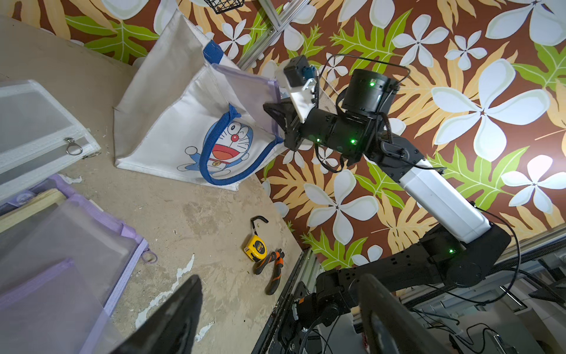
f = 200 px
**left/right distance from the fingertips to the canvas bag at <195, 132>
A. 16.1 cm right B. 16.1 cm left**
B.

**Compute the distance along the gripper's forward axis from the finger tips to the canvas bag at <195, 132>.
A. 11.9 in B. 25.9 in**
A.

